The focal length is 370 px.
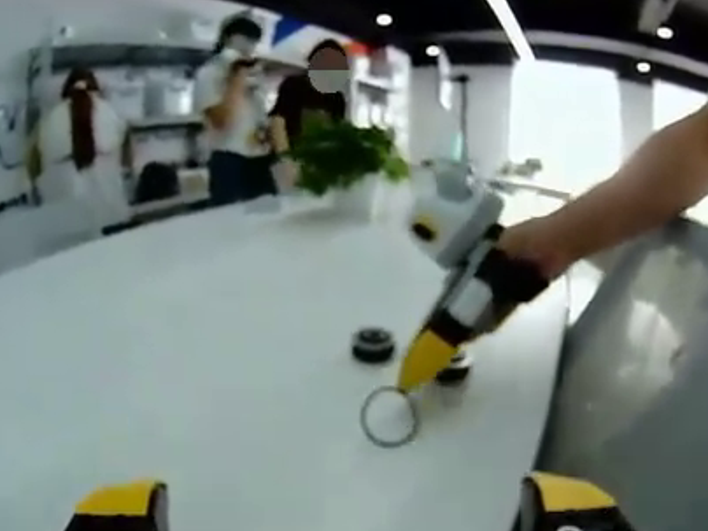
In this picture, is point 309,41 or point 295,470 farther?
point 309,41

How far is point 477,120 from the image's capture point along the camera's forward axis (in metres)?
5.144

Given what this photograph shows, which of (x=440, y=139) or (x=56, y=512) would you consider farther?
(x=440, y=139)

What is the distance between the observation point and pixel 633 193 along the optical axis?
0.851 ft

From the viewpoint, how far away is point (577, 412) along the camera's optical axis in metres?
0.275

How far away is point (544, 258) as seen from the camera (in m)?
0.298

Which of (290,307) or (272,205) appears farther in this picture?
(272,205)

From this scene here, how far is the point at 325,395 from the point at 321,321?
14.2 cm

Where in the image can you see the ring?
(388, 417)

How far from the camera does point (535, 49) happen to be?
14.269 feet

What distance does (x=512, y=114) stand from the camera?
4.830 meters

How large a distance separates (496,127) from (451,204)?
5.520m

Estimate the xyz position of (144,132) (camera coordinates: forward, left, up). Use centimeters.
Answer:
(241.2, 157.4, 107.2)

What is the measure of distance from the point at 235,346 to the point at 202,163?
2.982m

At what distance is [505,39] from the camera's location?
162.40 inches

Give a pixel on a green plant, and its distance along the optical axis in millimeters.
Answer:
(340,151), 975 millimeters

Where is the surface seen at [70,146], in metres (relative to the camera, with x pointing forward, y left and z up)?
(1.168, 1.157, 0.543)

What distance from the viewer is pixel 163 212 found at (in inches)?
101.40

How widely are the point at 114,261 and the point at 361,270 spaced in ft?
1.823
